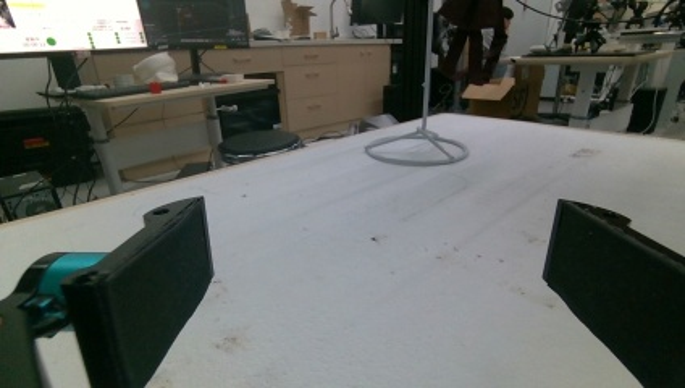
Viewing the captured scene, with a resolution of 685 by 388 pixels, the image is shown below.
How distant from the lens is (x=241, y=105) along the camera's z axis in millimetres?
2677

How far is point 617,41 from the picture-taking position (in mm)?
2062

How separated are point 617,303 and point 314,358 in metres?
0.132

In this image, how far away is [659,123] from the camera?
2884 mm

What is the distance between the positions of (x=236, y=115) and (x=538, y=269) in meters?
2.698

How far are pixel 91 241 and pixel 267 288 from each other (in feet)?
0.557

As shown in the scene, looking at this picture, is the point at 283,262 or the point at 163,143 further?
the point at 163,143

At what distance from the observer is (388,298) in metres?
0.206

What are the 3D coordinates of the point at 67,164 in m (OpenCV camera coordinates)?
(-1.713, -0.187, 2.161)

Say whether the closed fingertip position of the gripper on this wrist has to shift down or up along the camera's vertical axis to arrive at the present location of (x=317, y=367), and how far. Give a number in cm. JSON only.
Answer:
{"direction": "down", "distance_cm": 7.3}

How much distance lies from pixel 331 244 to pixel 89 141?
2.459 m

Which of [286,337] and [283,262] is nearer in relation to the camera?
[286,337]

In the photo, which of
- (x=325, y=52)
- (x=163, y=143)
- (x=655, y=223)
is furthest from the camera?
(x=325, y=52)

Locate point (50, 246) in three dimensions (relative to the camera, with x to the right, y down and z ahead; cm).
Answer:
(-23.2, 4.2, 27.6)

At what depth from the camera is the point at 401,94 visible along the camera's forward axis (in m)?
3.006

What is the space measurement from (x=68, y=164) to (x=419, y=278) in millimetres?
2626

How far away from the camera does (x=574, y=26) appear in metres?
2.130

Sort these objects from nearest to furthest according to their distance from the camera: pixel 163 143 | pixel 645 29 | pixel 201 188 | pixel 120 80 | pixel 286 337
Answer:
pixel 286 337 → pixel 201 188 → pixel 120 80 → pixel 163 143 → pixel 645 29

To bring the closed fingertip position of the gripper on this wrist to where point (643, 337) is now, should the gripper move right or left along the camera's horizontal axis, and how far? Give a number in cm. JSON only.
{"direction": "right", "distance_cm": 4.6}

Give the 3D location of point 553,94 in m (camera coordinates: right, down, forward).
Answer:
(2.044, -0.967, 3.383)

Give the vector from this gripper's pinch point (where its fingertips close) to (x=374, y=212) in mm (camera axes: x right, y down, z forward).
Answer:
(18, 9, 199)

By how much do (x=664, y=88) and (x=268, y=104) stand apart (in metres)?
3.169

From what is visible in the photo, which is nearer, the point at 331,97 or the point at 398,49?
the point at 331,97

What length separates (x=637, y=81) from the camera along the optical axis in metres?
2.619

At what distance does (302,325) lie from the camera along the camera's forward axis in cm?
18.8

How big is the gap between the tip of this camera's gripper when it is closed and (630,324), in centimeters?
6.8

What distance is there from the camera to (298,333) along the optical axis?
0.183 metres
